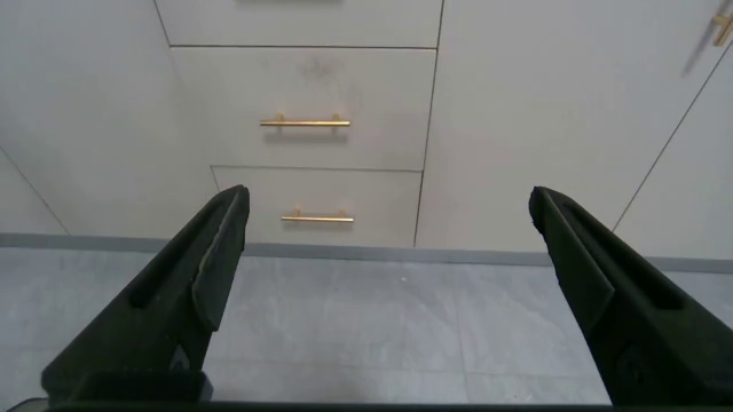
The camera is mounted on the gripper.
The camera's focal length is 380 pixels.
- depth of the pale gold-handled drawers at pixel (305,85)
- Roughly 65.6 centimetres.
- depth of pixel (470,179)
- Roughly 76.3 centimetres.
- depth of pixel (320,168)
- Roughly 78.2 centimetres.
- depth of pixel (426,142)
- Roughly 71.7 centimetres.
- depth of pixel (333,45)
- Roughly 60.6 centimetres.
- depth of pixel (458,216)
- Roughly 84.2 centimetres.
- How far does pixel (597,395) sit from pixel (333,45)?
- Roughly 81.5 centimetres.
